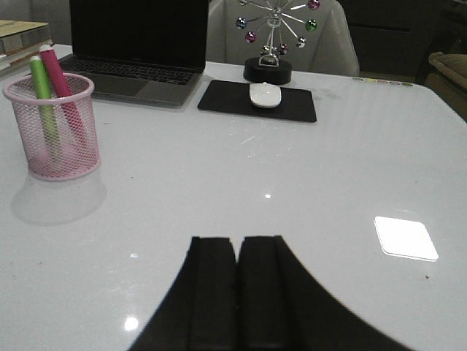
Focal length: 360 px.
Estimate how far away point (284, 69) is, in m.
0.760
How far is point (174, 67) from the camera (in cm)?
77.7
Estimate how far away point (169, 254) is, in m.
0.332
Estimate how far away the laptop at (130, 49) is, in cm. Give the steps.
Actual size ≈ 29.6 cm
Opposite edges: (72, 46), (205, 53)
Size in pixels = √((205 - 72)² + (53 - 46)²) = 133 px
Distance = focal length · actual size / size in pixels = 360 · 29.6 / 133 = 80.1 cm
